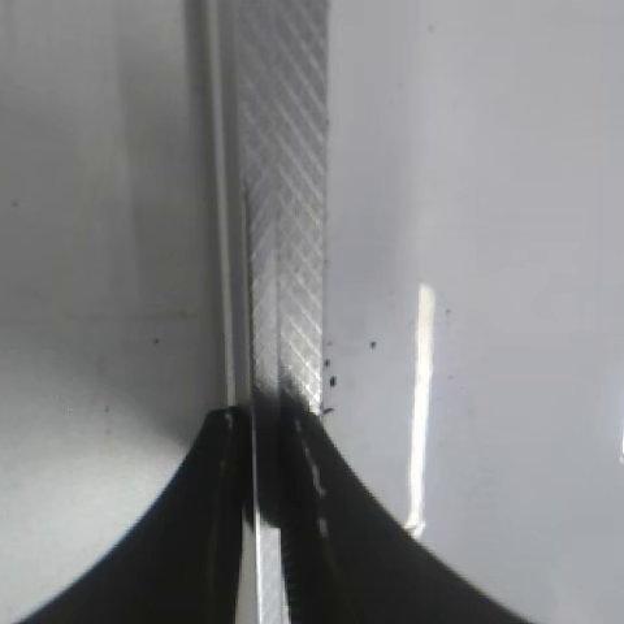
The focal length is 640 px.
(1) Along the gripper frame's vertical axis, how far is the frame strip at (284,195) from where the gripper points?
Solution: 0.049 meters up
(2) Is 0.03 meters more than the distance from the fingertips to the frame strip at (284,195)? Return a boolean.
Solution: False
